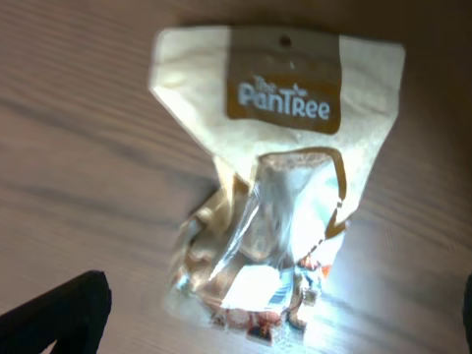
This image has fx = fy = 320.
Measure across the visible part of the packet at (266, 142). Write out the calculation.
Actual size ~ 21.2 cm
Opposite edges: (240, 331), (283, 28)
Apparent size = sqrt((283 - 240)**2 + (331 - 28)**2) = 306 px
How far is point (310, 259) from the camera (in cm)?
23.3
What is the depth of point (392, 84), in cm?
20.9
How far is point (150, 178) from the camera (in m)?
0.25
